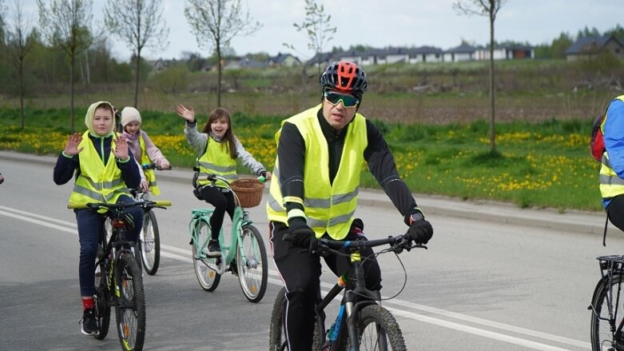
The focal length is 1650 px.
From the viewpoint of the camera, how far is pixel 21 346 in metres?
11.6

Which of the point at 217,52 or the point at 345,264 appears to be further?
the point at 217,52

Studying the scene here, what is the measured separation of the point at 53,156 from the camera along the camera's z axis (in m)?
43.0

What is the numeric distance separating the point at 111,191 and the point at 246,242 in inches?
104

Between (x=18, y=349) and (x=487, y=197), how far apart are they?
45.2 feet

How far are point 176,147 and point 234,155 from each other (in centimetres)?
2709

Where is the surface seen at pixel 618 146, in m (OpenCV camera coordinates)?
(1.66, -0.16, 8.92)

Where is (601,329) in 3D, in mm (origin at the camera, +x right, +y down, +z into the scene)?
(1681, 891, 9595)

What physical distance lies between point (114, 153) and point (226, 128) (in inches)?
142

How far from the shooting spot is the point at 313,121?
793 centimetres

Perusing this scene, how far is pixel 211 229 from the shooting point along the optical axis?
14881mm

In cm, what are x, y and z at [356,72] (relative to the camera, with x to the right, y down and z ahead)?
(21, -48, 768)

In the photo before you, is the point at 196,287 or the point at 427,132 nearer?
the point at 196,287

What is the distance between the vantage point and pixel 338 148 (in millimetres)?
7919

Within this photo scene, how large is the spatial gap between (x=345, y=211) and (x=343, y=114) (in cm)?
51

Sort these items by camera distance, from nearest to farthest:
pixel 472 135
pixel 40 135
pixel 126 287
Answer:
pixel 126 287 < pixel 472 135 < pixel 40 135

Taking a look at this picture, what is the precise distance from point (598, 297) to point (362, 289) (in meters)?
2.53

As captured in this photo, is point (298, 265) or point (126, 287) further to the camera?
point (126, 287)

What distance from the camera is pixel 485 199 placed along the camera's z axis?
24.5 m

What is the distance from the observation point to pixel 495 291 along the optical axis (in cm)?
1449

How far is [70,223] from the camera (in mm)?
22409

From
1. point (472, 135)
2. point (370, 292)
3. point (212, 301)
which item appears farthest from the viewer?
point (472, 135)

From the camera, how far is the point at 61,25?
60010 mm
